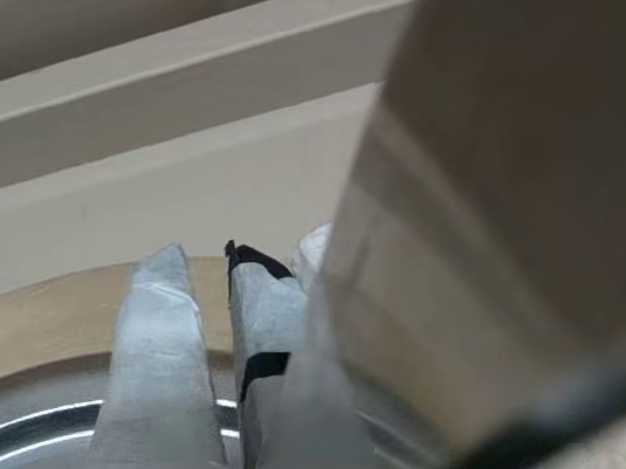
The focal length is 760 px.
Q: Order pixel [38, 352] and pixel [118, 180] by distance to the camera: which is closest?
a. pixel [118, 180]
b. pixel [38, 352]
A: b
Q: Range to pixel [33, 49]?
a. 10.7 cm
b. 21.7 cm
A: b
Q: depth from camera for pixel [71, 264]
a. 8.9 cm
b. 5.8 cm
c. 20.8 cm
d. 13.6 cm
A: c
Q: How far away does pixel [4, 26] sit from the point where this was shot?
a. 88.0 cm
b. 20.8 cm
c. 42.7 cm
A: b
Q: Please determine how far apart pixel [198, 111] and pixel [38, 352] are.
a. 8.4 cm
b. 13.1 cm
c. 5.4 cm
A: a
